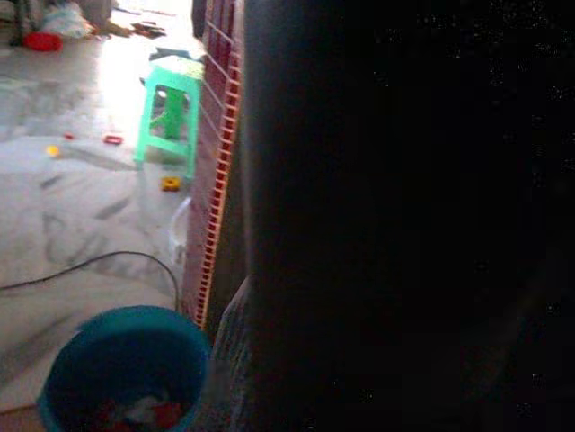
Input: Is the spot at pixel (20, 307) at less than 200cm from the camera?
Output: yes
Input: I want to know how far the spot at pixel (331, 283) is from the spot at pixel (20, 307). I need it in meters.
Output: 1.10
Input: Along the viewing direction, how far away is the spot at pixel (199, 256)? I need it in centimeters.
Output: 75
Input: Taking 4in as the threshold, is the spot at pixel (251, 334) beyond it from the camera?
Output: no
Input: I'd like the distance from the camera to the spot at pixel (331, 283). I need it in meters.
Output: 0.06
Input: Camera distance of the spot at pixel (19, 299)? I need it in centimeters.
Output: 92
